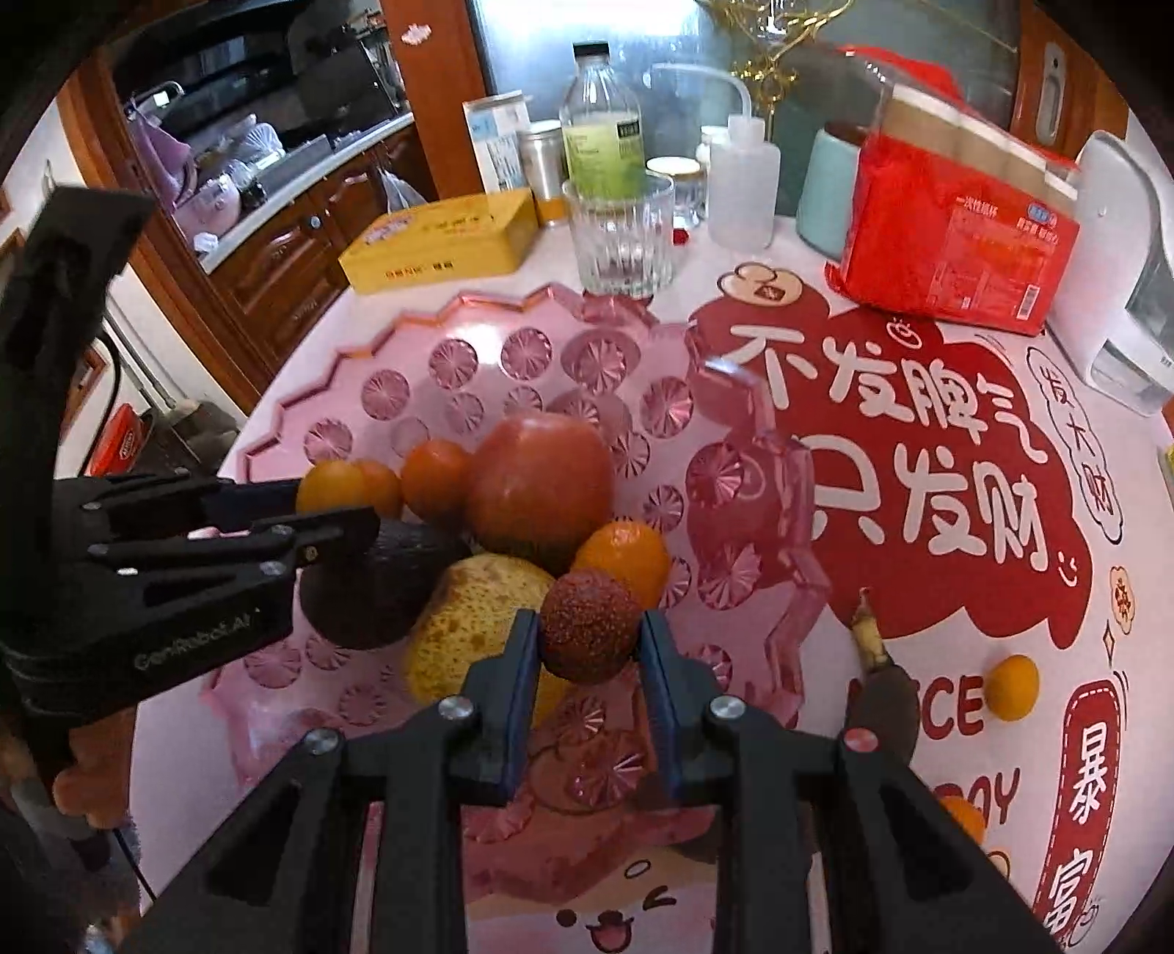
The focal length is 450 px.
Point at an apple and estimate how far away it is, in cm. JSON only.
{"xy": [540, 485], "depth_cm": 17.1}
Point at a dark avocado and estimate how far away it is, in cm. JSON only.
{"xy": [375, 588], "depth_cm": 16.3}
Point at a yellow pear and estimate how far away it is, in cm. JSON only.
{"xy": [470, 624], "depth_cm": 13.7}
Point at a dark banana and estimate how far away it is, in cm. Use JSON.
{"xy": [881, 690], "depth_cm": 15.2}
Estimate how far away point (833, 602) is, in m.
0.19
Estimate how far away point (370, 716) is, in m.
0.16
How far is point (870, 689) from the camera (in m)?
0.16
